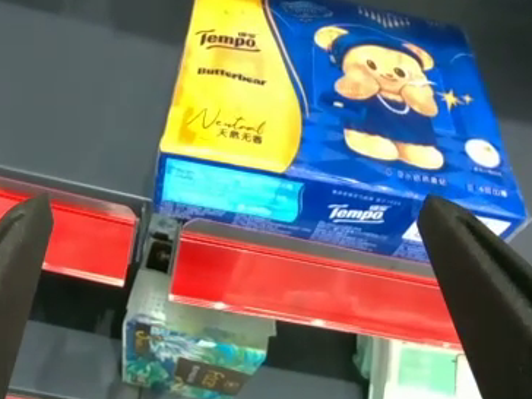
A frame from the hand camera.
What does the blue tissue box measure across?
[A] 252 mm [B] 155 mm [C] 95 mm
B

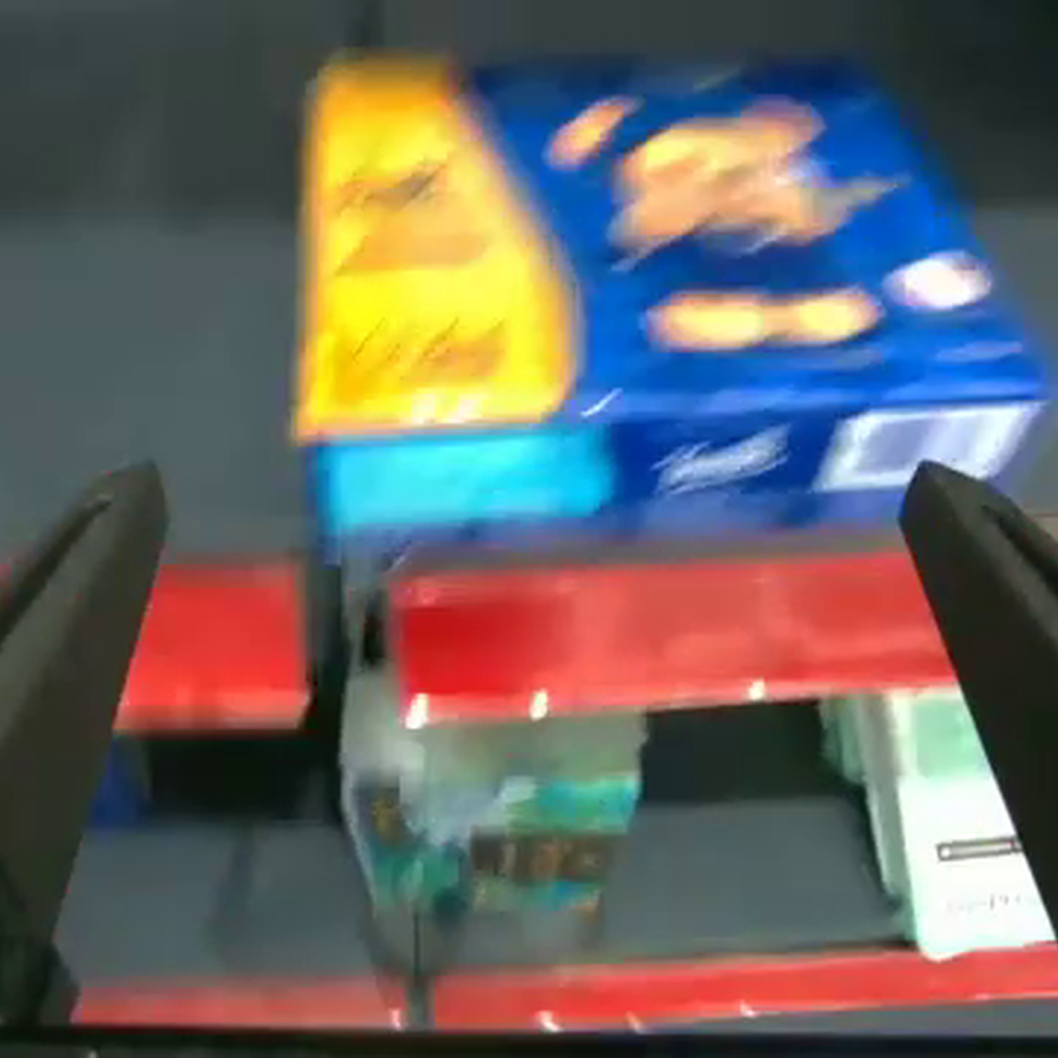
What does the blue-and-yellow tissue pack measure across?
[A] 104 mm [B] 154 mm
B

